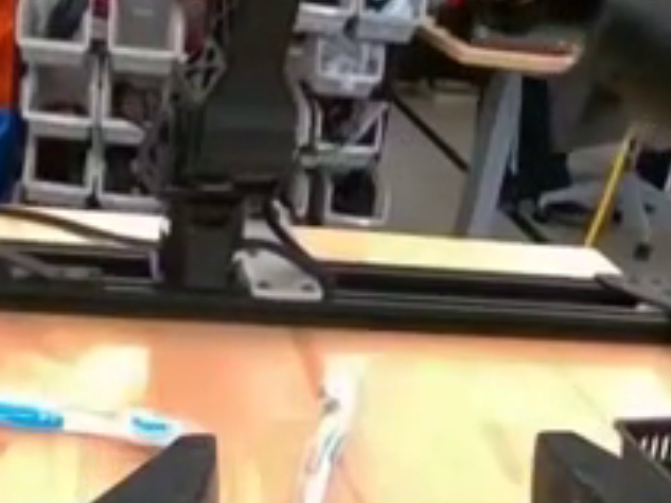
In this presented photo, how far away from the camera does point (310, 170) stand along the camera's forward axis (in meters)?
2.420

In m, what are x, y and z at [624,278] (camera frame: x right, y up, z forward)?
(0.227, -0.022, 0.827)

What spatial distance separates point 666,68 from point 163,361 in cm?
40.4

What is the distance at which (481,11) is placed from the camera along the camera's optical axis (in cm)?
35.2

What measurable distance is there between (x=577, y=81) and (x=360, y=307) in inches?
15.76

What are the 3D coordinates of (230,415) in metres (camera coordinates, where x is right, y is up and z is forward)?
(-0.061, -0.093, 0.579)

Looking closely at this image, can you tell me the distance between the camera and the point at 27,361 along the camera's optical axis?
0.596 m

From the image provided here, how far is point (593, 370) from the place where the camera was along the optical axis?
0.713 metres

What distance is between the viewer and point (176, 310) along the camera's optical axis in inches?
26.59

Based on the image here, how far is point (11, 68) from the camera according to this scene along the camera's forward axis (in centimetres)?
250.9

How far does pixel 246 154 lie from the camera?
66.2 cm

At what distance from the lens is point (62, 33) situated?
7.264ft

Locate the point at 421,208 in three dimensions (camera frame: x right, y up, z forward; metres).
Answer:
(0.260, 0.130, 3.235)

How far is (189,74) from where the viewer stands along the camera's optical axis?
66.2 cm
